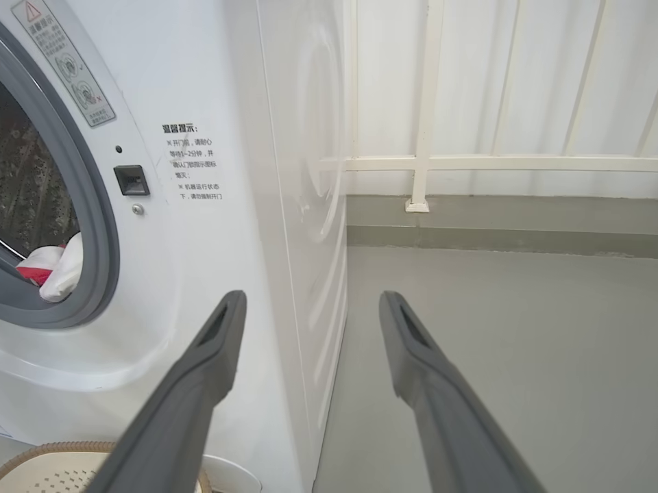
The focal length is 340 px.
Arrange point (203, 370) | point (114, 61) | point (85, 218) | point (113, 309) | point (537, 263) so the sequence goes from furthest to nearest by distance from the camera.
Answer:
1. point (537, 263)
2. point (113, 309)
3. point (85, 218)
4. point (114, 61)
5. point (203, 370)

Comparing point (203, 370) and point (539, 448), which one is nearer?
point (203, 370)

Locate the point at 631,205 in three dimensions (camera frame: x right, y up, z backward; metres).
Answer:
(0.851, 0.115, -0.979)

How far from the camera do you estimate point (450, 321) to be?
27.96 inches

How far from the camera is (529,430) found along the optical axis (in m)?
0.508

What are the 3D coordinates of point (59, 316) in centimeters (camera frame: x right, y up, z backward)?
(-27.8, -7.3, -31.6)

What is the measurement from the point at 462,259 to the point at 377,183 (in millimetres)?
329

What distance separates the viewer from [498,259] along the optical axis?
0.895 m

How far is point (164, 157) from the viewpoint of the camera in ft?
0.614

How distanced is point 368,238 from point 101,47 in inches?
33.34

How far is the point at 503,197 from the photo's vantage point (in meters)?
1.061

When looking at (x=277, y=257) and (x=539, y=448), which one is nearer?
(x=277, y=257)

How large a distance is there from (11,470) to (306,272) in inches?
16.91

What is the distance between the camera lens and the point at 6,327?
344 mm

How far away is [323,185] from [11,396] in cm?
49.2

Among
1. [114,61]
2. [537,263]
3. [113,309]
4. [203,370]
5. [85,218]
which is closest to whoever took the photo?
[203,370]

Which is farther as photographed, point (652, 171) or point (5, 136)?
point (652, 171)

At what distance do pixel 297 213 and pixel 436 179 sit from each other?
34.02 inches

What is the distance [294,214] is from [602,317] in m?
0.737

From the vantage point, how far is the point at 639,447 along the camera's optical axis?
47.6 cm

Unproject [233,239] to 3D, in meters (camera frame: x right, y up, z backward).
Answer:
(-0.061, 0.004, -0.209)

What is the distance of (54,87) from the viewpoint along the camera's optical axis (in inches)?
7.70

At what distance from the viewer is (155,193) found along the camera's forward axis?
0.728ft
